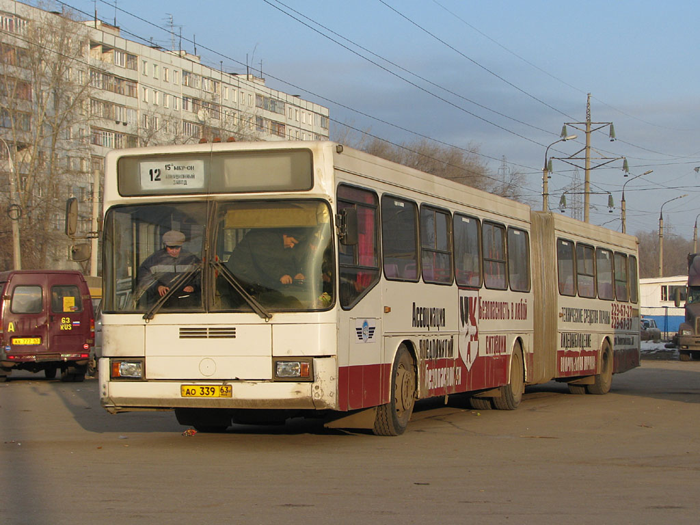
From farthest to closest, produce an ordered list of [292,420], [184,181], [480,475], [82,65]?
[82,65] > [292,420] > [184,181] > [480,475]

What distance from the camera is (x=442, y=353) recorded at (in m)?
13.5

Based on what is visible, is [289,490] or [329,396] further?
[329,396]

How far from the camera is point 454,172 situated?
69.4m

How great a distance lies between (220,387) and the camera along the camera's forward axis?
34.7ft

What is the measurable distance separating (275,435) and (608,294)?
1059 centimetres

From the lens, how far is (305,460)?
33.5 ft

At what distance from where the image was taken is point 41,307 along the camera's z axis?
25156 millimetres

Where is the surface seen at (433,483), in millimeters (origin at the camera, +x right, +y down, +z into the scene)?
(677, 1788, 8805)

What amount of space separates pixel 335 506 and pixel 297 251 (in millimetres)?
3413

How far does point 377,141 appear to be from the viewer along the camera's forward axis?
228ft

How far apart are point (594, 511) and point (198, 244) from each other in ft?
16.1

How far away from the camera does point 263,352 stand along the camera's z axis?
34.4 feet

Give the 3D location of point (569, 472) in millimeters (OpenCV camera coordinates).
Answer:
(1928, 1844, 9555)

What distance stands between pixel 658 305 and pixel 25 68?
1843 inches

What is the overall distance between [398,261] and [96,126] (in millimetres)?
67295

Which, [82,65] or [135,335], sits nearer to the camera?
[135,335]

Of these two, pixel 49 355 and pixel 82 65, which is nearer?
pixel 49 355

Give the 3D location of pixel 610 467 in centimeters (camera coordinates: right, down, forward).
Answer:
(237, 187, 993)

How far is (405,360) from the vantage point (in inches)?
487

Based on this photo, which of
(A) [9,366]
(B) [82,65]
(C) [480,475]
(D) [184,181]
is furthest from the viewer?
(B) [82,65]

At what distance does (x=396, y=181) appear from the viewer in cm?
1236

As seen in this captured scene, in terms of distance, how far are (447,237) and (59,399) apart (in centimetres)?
913
